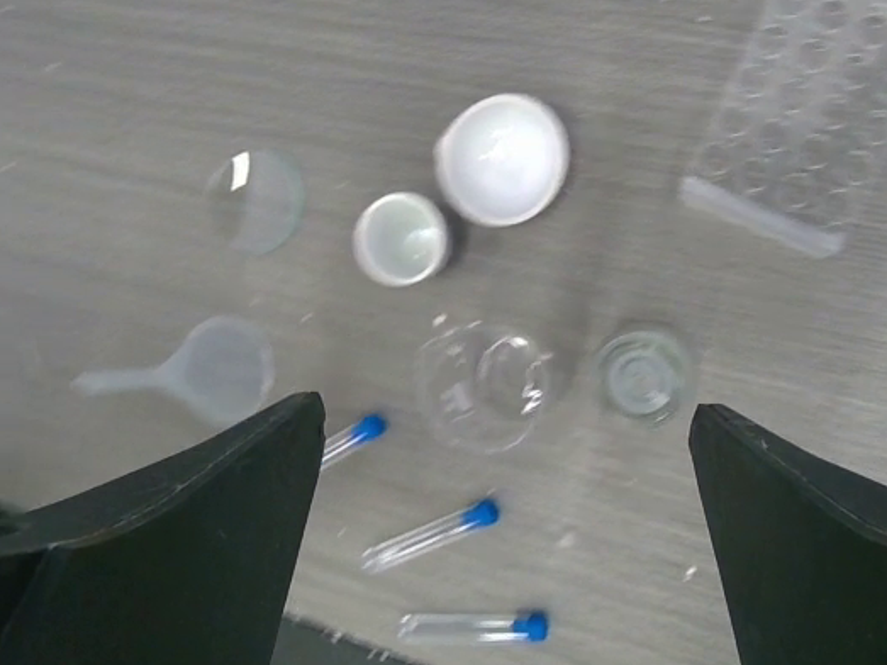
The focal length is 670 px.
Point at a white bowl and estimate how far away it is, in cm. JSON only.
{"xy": [504, 150], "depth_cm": 33.8}
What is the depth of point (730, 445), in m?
0.123
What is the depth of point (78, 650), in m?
0.067
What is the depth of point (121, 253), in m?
0.409
